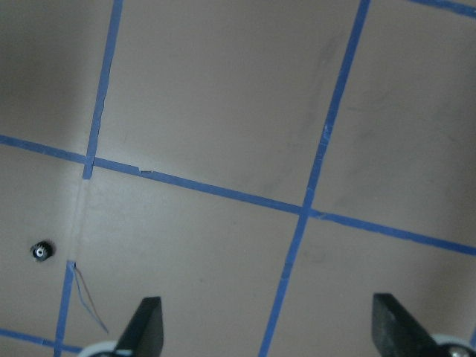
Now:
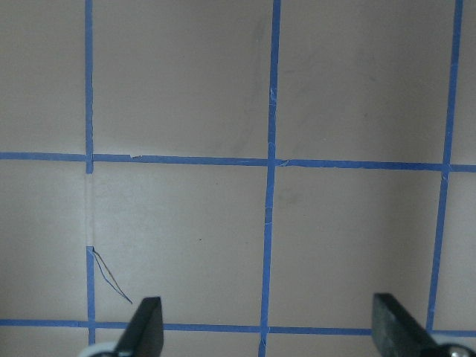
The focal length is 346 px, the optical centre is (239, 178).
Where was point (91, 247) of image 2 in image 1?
[73, 263]
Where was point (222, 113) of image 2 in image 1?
[260, 141]
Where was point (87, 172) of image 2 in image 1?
[84, 176]
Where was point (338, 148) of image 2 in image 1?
[388, 212]
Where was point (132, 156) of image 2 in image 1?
[140, 169]
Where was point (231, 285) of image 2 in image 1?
[226, 337]
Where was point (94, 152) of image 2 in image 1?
[96, 155]
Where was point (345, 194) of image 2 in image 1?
[382, 266]
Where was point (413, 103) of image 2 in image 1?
out of view
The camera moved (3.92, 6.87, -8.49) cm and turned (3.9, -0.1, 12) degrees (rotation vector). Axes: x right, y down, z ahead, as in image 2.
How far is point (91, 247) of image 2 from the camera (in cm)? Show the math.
In image 1: (73, 263)
Lens distortion: small
Corrected for the turn = (73, 263) rotated by (-3.9, 0.1, -12) degrees = (94, 322)
Parallax in y = 322 − 247 = 75 px
Pixels from centre = 322 − 178 = 144 px
Depth = (focal length × move down − pixels from centre × move ahead) / parallax = (346 × 6.87 − 144 × (-8.49)) / 75 = (2377.02 − (-1222.56)) / 75 = 3599.58 / 75 = 48.0 cm
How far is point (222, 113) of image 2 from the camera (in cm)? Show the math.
In image 1: (260, 141)
Lens distortion: small
Corrected for the turn = (260, 141) rotated by (-3.9, 0.1, -12) degrees = (255, 161)
Parallax in y = 161 − 113 = 48 px
Pixels from centre = 161 − 178 = -17 px
Depth = (focal length × move down − pixels from centre × move ahead) / parallax = (346 × 6.87 − (-17) × (-8.49)) / 48 = (2377.02 − 144.33) / 48 = 2232.69 / 48 = 46.5 cm
